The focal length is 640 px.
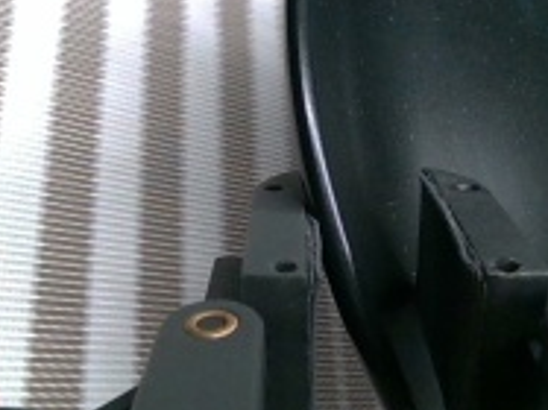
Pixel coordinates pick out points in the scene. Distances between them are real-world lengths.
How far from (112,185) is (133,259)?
0.061 ft

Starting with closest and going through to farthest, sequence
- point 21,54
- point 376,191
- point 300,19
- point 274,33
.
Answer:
point 300,19 < point 376,191 < point 21,54 < point 274,33

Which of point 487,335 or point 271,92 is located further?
point 271,92

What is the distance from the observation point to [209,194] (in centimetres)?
16.8

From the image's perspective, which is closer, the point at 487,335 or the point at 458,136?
the point at 487,335

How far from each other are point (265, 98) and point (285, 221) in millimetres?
107

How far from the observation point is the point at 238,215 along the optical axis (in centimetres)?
17.1

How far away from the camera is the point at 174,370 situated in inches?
2.54

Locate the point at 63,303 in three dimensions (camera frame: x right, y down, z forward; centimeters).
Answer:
(-4.4, 2.1, 13.8)

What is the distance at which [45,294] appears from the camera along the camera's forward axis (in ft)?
0.448

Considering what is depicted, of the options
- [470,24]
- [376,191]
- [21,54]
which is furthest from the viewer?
[470,24]

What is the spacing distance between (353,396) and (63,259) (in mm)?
83

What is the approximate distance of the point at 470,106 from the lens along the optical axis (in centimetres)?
16.7

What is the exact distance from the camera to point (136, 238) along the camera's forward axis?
15.2 centimetres

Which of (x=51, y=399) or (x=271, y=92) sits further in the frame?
(x=271, y=92)

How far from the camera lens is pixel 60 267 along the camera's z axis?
14.0cm

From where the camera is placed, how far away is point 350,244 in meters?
0.092

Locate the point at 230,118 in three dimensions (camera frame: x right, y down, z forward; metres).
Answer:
(-0.012, -0.025, 0.181)

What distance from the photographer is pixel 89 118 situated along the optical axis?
15.7cm

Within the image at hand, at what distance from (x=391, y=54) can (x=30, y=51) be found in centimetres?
8.7

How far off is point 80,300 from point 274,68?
95 mm

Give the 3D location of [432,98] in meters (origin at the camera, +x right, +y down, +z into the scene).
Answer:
(0.041, -0.027, 0.160)
